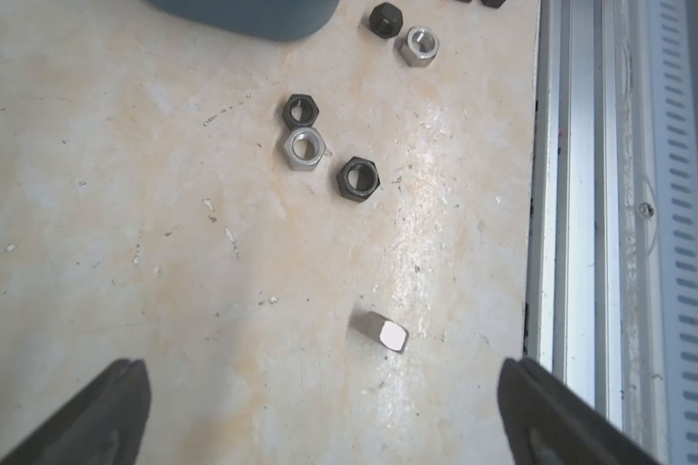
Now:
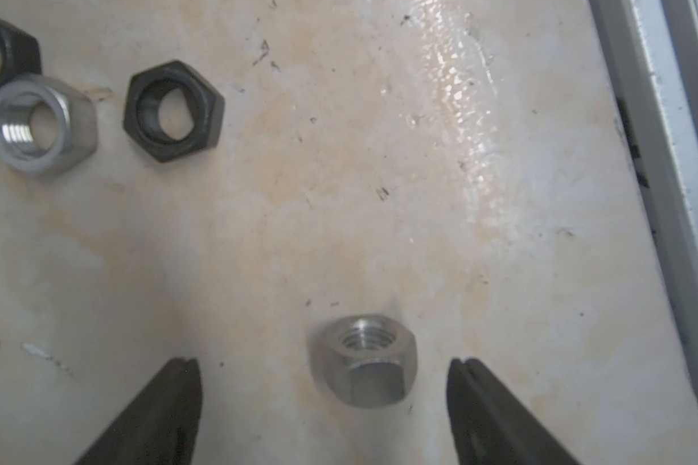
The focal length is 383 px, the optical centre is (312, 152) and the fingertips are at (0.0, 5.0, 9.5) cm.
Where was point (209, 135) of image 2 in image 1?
[363, 197]
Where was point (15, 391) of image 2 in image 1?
[206, 247]
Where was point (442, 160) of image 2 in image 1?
[447, 271]
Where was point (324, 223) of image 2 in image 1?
[386, 265]
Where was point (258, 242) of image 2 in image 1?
[355, 254]
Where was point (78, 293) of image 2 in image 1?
[266, 223]
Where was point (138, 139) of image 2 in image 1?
[342, 179]
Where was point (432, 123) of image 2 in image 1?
[450, 253]
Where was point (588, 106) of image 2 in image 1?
[514, 289]
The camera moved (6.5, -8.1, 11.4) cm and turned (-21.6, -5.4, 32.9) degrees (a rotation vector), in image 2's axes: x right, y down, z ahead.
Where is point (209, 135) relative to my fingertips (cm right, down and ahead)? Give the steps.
In image 1: (363, 197)
Lens distortion: small
With the camera's turn undone = (363, 197) rotated by (21.6, 5.4, -32.9) degrees = (377, 9)
Disparity in x = 377 - 209 = 168 px
Pixels from centre = 377 - 312 = 65 px
Depth = (focal length * move right - pixels from centre * move ahead) / disparity = (383 * 6.5 - 65 * 11.4) / 168 = (2489.5 - 741) / 168 = 1748.5 / 168 = 10.4 cm
Right of the camera = (x - centre x) * depth / focal length = (209 - 312) * 10.4 / 383 = -2.8 cm
Down from the camera = (y - centre y) * depth / focal length = (135 - 152) * 10.4 / 383 = -0.5 cm
Offset = (right, down, depth) - fingertips = (-2.8, -0.5, 10.4) - (0.0, 5.0, 9.5) = (-2.8, -5.5, 0.9) cm
If I closed now, would that point be between the fingertips? no
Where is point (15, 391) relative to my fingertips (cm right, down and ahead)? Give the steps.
In image 1: (206, 247)
Lens distortion: small
With the camera's turn undone = (206, 247) rotated by (21.6, 5.4, -32.9) degrees = (271, 138)
Disparity in x = 271 - 15 = 256 px
Pixels from centre = 271 - 312 = -41 px
Depth = (focal length * move right - pixels from centre * move ahead) / disparity = (383 * 6.5 - (-41) * 11.4) / 256 = (2489.5 - (-467.4)) / 256 = 2956.9 / 256 = 11.6 cm
Right of the camera ~ -9.1 cm
Down from the camera ~ 6.8 cm
Offset = (right, down, depth) - fingertips = (-9.1, 6.8, 11.6) - (0.0, 5.0, 9.5) = (-9.1, 1.8, 2.1) cm
If I closed now, would that point be between the fingertips? no
